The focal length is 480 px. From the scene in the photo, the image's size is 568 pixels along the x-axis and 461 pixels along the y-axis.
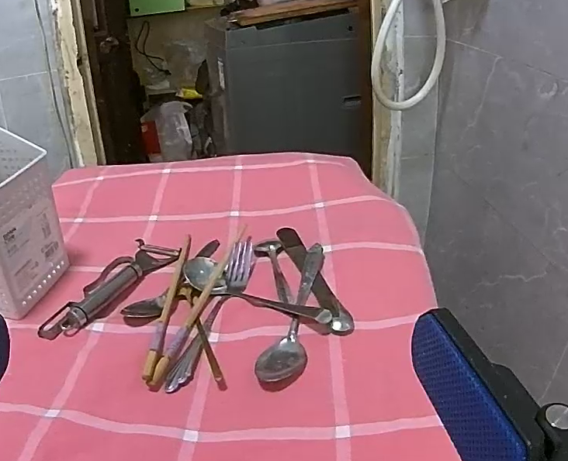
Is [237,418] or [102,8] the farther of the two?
[102,8]

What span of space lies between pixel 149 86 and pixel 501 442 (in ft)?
7.625

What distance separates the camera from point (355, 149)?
1544 millimetres

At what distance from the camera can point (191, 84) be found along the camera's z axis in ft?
6.956

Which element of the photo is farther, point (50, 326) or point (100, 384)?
point (50, 326)

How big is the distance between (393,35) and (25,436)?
1.012m

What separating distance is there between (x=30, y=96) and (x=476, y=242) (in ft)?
3.392

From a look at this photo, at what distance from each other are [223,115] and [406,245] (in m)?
1.168

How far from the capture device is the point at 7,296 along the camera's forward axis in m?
0.397

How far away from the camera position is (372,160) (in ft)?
3.978

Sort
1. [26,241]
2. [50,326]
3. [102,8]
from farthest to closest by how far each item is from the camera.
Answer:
[102,8] > [26,241] > [50,326]

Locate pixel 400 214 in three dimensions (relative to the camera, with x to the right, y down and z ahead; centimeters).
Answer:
(13.8, -1.7, 55.6)

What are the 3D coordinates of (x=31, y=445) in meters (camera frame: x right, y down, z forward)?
(-0.167, 0.157, 0.276)

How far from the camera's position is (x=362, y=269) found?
1.499ft

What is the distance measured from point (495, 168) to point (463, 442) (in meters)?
0.892

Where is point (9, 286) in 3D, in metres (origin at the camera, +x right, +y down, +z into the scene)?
(-0.252, 0.058, 0.394)

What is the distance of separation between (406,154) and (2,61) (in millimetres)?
972

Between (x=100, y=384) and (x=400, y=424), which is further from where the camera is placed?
(x=100, y=384)

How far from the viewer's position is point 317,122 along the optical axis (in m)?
1.470

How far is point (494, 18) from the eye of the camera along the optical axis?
76.8 cm

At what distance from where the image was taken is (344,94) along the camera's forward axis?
1.450 meters

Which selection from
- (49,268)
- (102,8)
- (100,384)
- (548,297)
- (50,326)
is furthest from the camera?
(102,8)

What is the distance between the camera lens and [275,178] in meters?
0.637
